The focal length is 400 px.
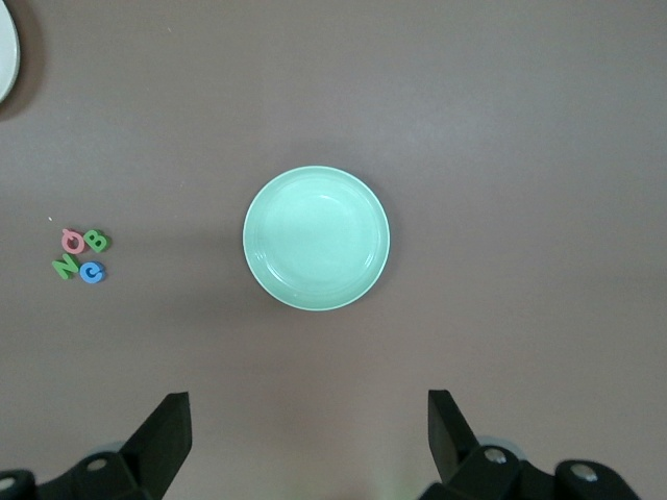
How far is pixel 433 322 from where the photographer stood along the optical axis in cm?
58.9

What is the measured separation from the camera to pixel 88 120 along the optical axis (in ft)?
1.790

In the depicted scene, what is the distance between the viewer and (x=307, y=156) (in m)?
0.548

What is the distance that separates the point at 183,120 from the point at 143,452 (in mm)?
512

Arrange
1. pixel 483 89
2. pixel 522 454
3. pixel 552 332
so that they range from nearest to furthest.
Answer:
pixel 483 89 < pixel 552 332 < pixel 522 454

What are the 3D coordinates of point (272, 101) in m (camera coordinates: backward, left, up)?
(-0.535, 0.084, 0.200)

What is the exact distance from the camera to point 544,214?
0.555 m

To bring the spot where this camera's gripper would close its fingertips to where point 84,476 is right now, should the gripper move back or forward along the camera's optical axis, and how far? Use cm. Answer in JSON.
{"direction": "back", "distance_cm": 6.5}

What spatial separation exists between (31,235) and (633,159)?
2.783 feet

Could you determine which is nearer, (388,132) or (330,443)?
(388,132)

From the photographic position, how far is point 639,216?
55.2 centimetres

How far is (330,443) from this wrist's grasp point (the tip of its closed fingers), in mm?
527

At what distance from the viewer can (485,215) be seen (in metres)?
0.558

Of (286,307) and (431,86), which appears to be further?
(286,307)

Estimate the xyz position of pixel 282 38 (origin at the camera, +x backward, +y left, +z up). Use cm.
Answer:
(-52.0, 6.9, 27.7)

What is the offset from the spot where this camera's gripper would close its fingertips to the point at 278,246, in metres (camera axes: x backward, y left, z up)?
(-0.406, 0.069, 0.067)

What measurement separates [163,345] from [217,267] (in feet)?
0.498

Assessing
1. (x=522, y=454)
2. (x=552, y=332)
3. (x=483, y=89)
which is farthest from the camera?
(x=522, y=454)

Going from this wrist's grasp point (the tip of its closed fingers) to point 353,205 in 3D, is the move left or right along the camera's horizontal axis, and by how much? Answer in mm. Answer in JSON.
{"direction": "right", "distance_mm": 36}

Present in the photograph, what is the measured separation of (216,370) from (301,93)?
0.421 metres

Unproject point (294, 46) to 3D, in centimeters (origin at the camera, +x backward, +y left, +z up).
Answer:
(-52.2, 5.4, 26.7)

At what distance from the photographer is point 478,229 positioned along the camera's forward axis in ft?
1.843

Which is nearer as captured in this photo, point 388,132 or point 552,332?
point 388,132

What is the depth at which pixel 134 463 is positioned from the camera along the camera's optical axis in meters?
0.112

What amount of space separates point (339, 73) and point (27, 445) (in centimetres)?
75.1

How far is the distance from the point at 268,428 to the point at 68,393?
0.319m

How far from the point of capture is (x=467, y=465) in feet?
0.337
